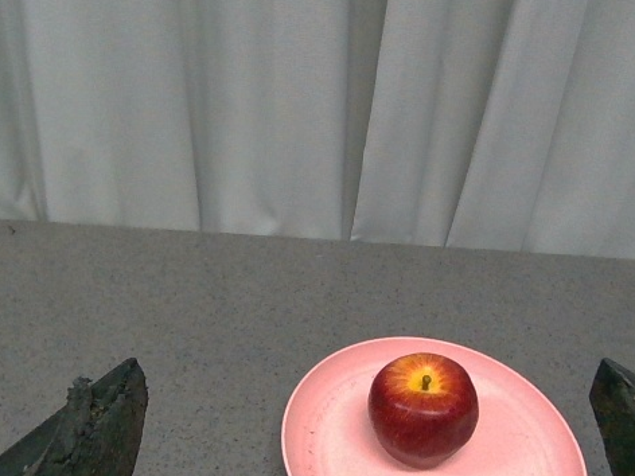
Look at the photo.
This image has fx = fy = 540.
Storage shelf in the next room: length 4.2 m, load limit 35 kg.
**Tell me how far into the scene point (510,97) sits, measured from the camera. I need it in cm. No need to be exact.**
Close to 61 centimetres.

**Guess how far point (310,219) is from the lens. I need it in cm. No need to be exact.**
70 centimetres.

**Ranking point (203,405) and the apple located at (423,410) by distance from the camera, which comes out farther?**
Probably point (203,405).

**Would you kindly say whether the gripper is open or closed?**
It is open.

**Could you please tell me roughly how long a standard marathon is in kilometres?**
About 42.2 kilometres

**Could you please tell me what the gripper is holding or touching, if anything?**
The gripper isn't holding or touching anything.

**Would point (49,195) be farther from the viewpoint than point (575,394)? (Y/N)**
Y

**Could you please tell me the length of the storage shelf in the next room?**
4.2 m

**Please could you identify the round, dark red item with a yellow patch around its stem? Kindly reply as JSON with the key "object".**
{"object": "apple"}

